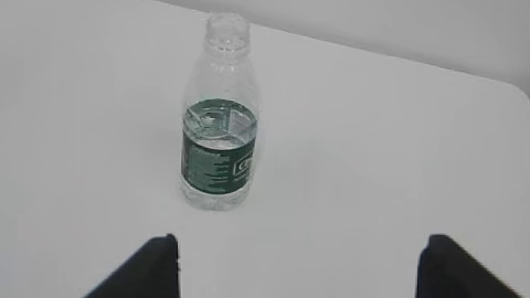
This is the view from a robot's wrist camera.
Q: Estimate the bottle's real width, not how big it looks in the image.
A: roughly 2.2 in
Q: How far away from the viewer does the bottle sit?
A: roughly 15.6 in
